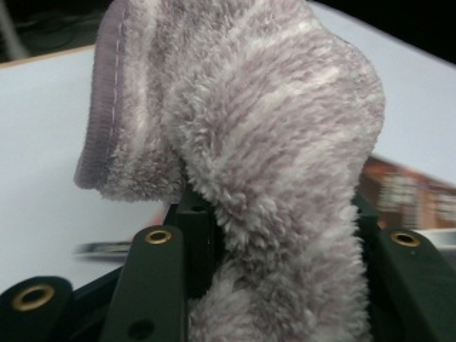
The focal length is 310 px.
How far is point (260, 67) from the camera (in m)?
0.076
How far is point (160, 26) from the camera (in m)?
0.090
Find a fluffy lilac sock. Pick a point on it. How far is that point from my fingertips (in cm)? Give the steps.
Where the fingertips would meet: at (258, 191), depth ≈ 11.4 cm
Fluffy lilac sock: at (251, 134), depth ≈ 7.3 cm
Ahead = object depth - fingertip depth = 7.3 - 11.4 = -4.1 cm
Right of the fingertips ≈ -0.5 cm
Down from the fingertips ≈ -1.6 cm
Total distance = sqrt(ahead^2 + right^2 + down^2) = sqrt((-4.1)^2 + (-0.5)^2 + (-1.6)^2) = 4.4 cm
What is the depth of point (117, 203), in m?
0.203
